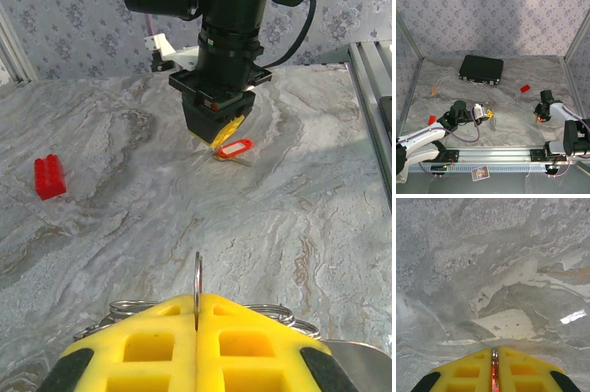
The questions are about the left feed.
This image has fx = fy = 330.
TCP to the red-headed key at 235,148 along tool axis: 32.8cm.
the red-headed key at 235,148 side relative to gripper (left/right): Right.
